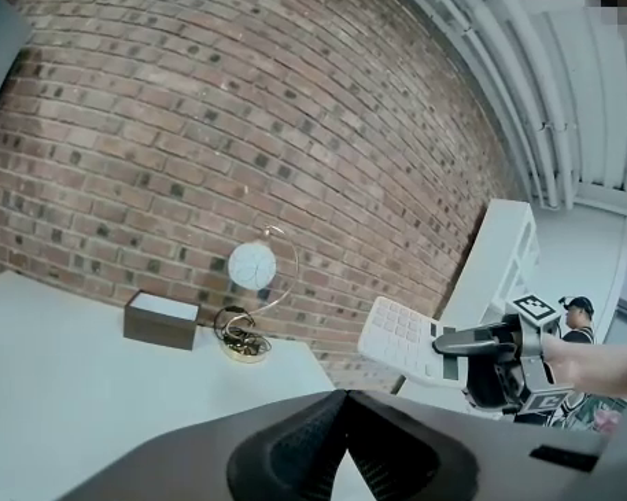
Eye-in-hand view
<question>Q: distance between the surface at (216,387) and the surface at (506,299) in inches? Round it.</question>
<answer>63</answer>
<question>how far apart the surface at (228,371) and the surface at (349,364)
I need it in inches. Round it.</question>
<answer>27</answer>
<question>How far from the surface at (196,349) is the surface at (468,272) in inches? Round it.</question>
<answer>56</answer>
